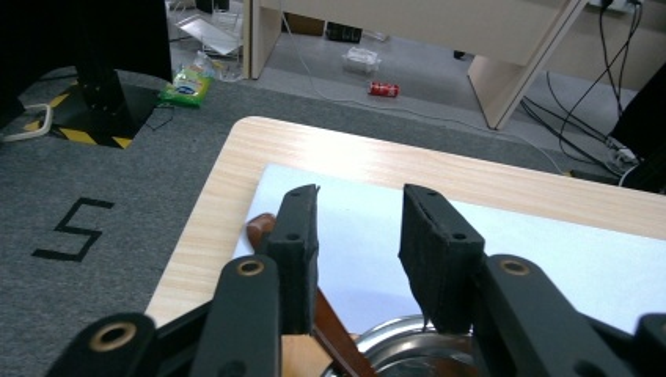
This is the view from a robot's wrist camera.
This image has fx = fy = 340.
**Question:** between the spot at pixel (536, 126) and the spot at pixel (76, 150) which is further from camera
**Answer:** the spot at pixel (536, 126)

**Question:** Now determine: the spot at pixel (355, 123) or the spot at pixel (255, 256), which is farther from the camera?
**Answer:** the spot at pixel (355, 123)

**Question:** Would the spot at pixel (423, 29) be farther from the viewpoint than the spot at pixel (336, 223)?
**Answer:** yes

